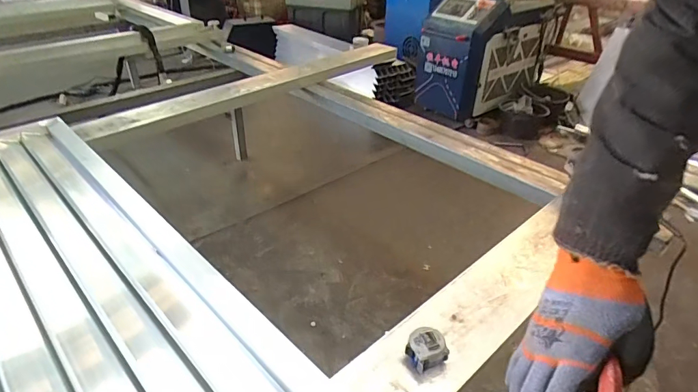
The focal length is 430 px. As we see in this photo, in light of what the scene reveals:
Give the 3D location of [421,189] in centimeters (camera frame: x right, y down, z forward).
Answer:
(34.5, -2.9, 209.0)

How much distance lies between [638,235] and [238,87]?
1.532 meters

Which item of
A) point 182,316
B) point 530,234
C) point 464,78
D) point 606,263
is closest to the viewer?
point 606,263

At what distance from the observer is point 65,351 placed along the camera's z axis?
2.057ft

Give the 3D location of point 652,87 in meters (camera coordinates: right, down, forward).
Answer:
(0.249, -0.089, 0.372)

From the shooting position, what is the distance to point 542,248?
97.2 cm

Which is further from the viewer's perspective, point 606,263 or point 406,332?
point 406,332

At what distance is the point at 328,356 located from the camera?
4.578 ft

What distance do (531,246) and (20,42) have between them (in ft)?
8.484

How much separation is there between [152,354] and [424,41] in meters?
2.546

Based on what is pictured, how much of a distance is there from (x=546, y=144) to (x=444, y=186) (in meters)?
0.931

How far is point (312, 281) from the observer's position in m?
1.724

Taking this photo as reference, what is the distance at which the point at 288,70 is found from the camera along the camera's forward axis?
1879 mm

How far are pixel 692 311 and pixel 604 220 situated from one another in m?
1.606

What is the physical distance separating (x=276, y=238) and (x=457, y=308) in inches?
45.42

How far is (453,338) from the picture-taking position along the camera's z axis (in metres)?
0.753

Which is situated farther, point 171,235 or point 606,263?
point 171,235

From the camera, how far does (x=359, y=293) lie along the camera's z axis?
168.3 cm

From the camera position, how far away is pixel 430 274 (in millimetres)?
1792

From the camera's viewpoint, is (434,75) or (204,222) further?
(434,75)

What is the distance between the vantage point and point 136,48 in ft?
7.075

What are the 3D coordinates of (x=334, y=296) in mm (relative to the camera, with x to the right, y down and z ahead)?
(-56, 390, 1668)

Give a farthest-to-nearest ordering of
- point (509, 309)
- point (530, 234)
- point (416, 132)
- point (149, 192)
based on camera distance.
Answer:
1. point (149, 192)
2. point (416, 132)
3. point (530, 234)
4. point (509, 309)
